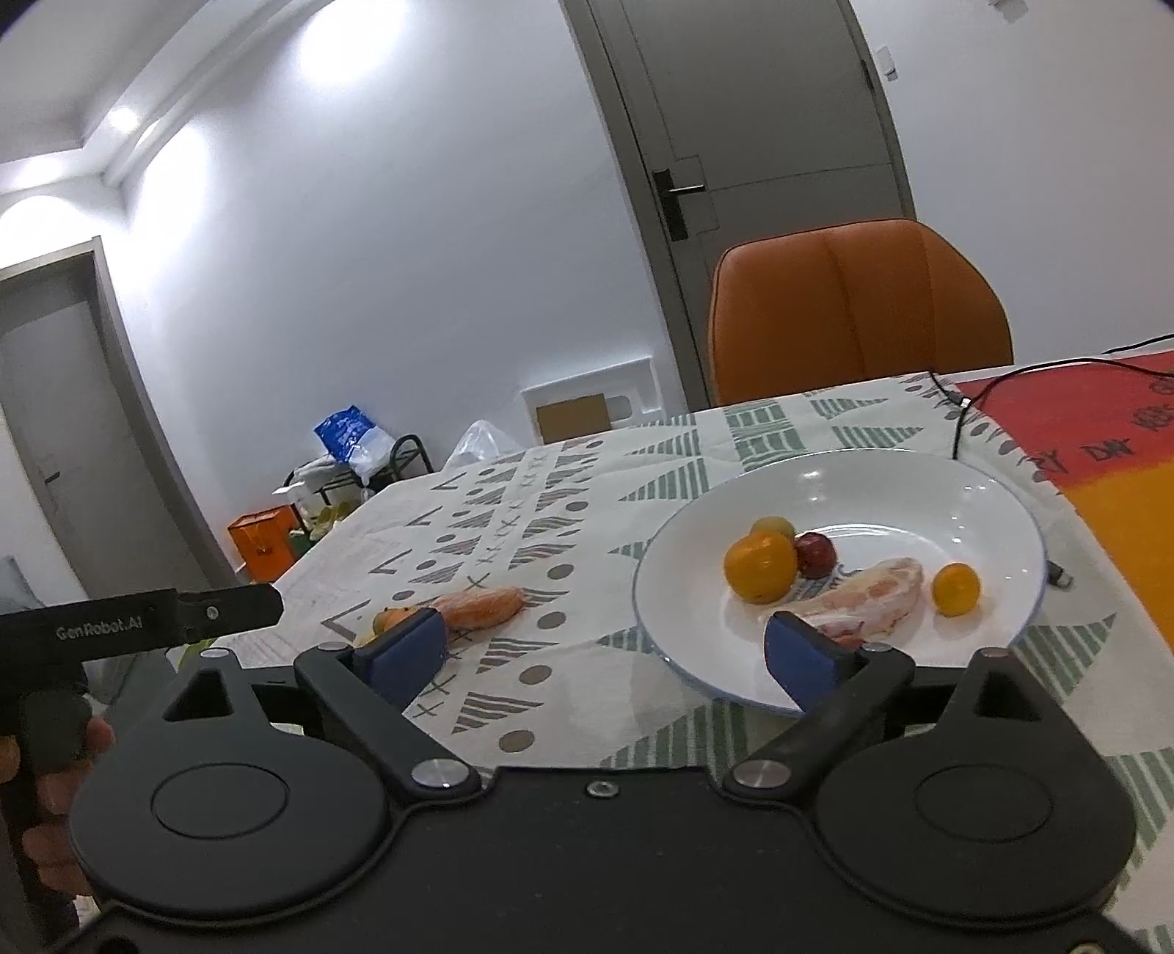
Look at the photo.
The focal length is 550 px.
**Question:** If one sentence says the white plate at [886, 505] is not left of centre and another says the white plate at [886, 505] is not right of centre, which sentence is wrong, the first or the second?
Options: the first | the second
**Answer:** the second

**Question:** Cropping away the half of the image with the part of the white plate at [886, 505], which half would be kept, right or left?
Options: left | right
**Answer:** left

